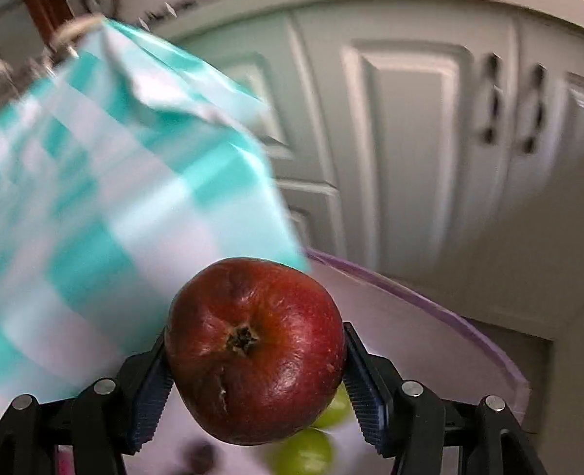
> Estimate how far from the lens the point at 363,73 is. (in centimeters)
Maybe 35.8 centimeters.
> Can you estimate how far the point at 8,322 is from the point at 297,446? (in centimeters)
My estimate is 24.1 centimeters.
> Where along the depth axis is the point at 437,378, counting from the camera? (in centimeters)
Its depth is about 23.8 centimeters.
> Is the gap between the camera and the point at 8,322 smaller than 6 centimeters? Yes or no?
no
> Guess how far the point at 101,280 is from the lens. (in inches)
Its depth is about 6.6 inches.
